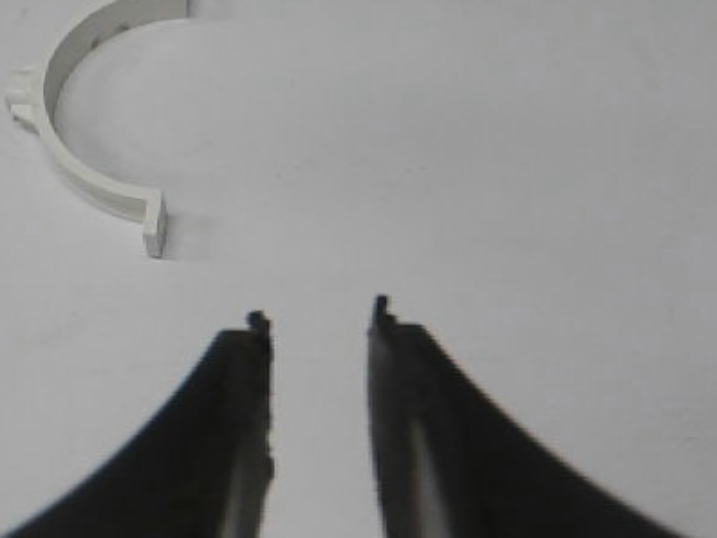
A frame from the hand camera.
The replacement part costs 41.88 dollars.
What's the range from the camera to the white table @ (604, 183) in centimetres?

39.1 cm

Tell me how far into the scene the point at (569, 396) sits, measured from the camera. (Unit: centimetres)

34.5 cm

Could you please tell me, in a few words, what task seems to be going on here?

Possibly reaching for a curved white part

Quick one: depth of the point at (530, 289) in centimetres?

36.4 cm

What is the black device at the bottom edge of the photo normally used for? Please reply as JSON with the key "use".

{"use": "grasping and holding objects"}

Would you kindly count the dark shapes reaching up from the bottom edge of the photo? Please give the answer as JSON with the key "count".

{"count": 2}

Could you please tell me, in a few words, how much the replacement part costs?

41.88 dollars

